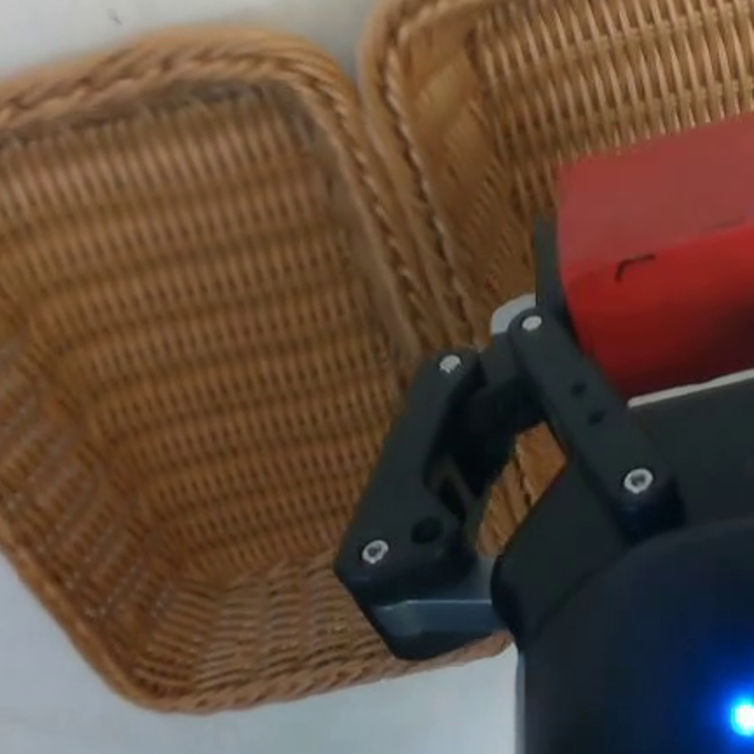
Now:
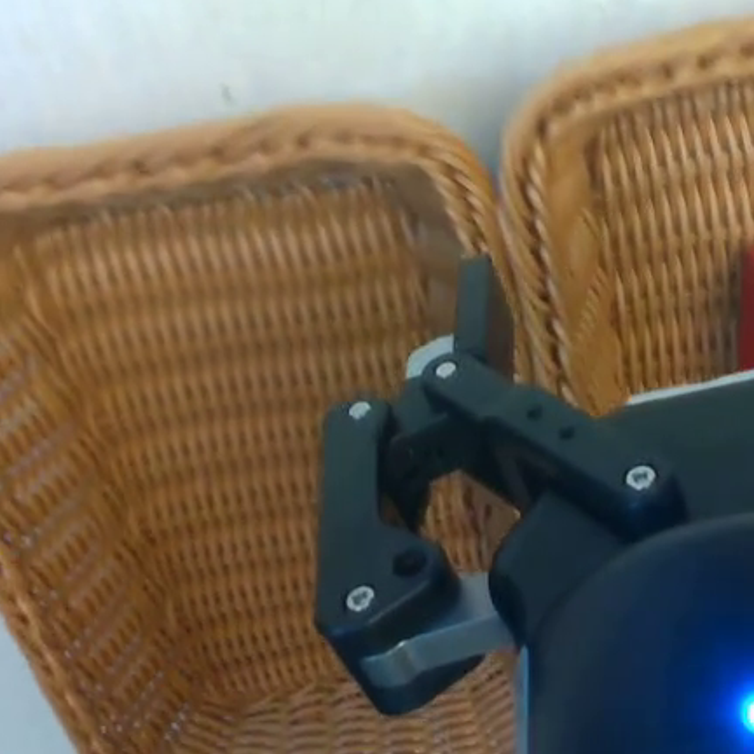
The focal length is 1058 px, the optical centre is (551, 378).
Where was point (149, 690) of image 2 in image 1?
[130, 575]
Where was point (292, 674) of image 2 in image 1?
[265, 551]
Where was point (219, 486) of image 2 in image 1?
[166, 387]
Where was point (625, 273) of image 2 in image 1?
[521, 160]
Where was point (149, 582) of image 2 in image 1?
[117, 477]
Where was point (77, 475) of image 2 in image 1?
[29, 386]
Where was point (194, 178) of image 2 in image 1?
[70, 108]
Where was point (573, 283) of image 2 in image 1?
[456, 180]
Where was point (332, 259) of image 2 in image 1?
[235, 166]
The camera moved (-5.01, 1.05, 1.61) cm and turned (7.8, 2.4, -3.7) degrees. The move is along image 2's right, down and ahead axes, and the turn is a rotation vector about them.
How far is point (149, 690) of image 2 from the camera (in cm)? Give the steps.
Match in image 1: (130, 575)
Lens distortion: small
Corrected for the turn = (130, 575) rotated by (-7.8, -2.4, 3.7) degrees = (45, 703)
Parallax in x = 45 − 149 = -104 px
Pixels from centre = 45 − 551 = -506 px
Depth = (focal length × move right − pixels from centre × move ahead) ÷ parallax = (1058 × (-5.01) − (-506) × 1.61) ÷ (-104) = (-5300.58 − (-814.66)) ÷ (-104) = -4485.92 ÷ (-104) = 43.1 cm
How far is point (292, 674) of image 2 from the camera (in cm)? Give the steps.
Match in image 1: (265, 551)
Lens distortion: small
Corrected for the turn = (265, 551) rotated by (-7.8, -2.4, 3.7) degrees = (191, 685)
Parallax in x = 191 − 292 = -101 px
Pixels from centre = 191 − 551 = -360 px
Depth = (focal length × move right − pixels from centre × move ahead) ÷ parallax = (1058 × (-5.01) − (-360) × 1.61) ÷ (-101) = (-5300.58 − (-579.6)) ÷ (-101) = -4720.98 ÷ (-101) = 46.7 cm
